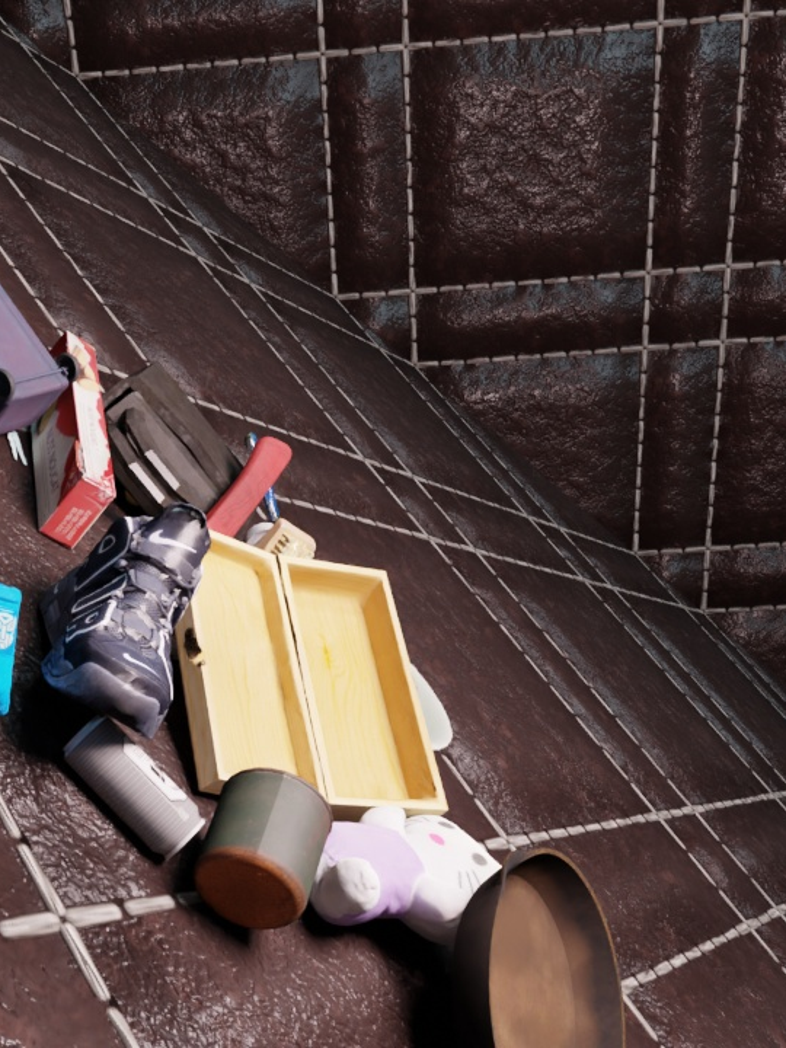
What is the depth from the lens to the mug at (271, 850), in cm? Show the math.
Opposite edges: (288, 772), (237, 925)
Actual size across the view ≈ 11.4 cm
Size in pixels = √((288 - 237)² + (925 - 772)²) = 161 px
Focal length ≈ 1340 px
Distance = focal length × actual size / size in pixels = 1340 × 11.4 / 161 = 94.9 cm
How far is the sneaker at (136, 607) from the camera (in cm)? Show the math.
Opposite edges: (188, 504), (134, 728)
Actual size across the view ≈ 17.2 cm
Size in pixels = √((188 - 134)² + (728 - 504)²) = 230 px
Distance = focal length × actual size / size in pixels = 1340 × 17.2 / 230 = 100.2 cm
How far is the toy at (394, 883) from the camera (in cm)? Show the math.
Opposite edges: (327, 836), (500, 869)
Actual size across the view ≈ 14.1 cm
Size in pixels = √((500 - 327)² + (869 - 836)²) = 176 px
Distance = focal length × actual size / size in pixels = 1340 × 14.1 / 176 = 107.4 cm
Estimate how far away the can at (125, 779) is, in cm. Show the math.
Opposite edges: (78, 730), (188, 843)
Actual size across the view ≈ 11.1 cm
Size in pixels = √((188 - 78)² + (843 - 730)²) = 158 px
Distance = focal length × actual size / size in pixels = 1340 × 11.1 / 158 = 94.1 cm
